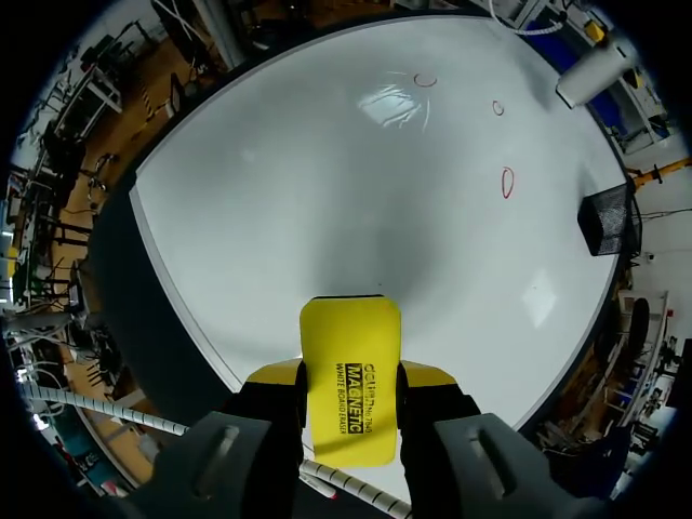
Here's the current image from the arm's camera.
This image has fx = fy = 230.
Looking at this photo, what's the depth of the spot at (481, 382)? 18.3 cm from the camera.
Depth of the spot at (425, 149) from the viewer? Roughly 19.3 cm.
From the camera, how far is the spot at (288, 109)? 19.2 cm or so.
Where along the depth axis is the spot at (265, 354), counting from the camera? 18.0 cm or so.
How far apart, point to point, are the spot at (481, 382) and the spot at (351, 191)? The distance is about 22.6 cm.
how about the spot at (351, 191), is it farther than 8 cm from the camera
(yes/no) yes
